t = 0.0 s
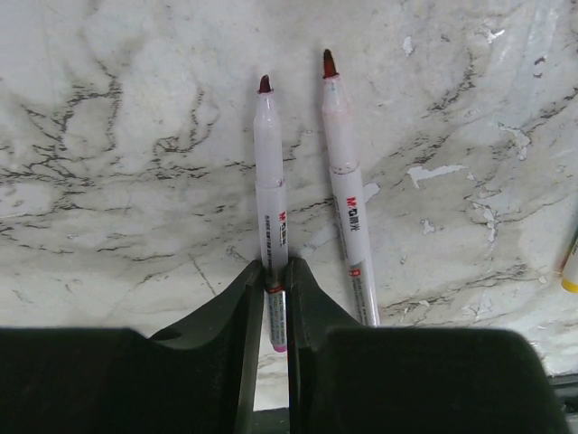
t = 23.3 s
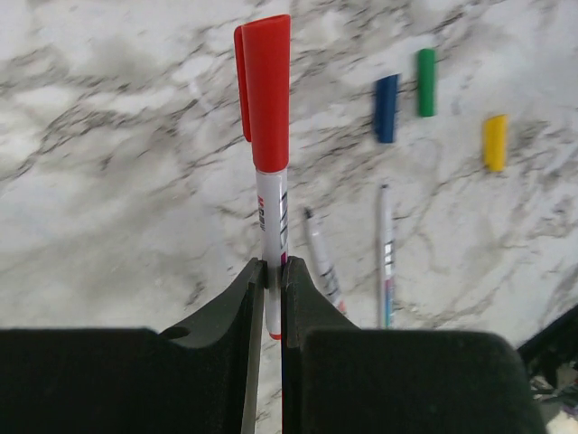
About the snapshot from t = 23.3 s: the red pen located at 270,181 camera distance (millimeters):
107
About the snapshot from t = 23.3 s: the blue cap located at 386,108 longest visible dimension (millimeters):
40
